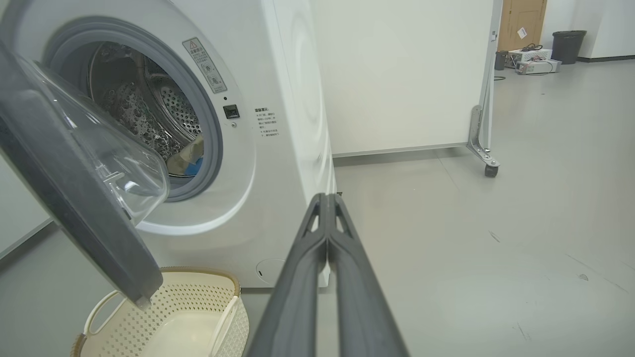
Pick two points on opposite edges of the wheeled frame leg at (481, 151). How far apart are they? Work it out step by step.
Real size ≈ 24.6 cm
Edges: (471, 117), (490, 176)
Apparent size = sqrt((490 - 471)^2 + (176 - 117)^2) = 62 px
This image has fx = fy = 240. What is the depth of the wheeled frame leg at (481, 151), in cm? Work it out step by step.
Depth = focal length * real size / apparent size = 240 * 24.6 / 62 = 95.2 cm
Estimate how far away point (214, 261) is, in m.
0.57
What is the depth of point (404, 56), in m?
0.84
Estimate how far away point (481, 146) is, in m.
1.00
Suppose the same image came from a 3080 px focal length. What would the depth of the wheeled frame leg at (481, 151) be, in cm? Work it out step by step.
Depth = focal length * real size / apparent size = 3080 * 24.6 / 62 = 1222.1 cm
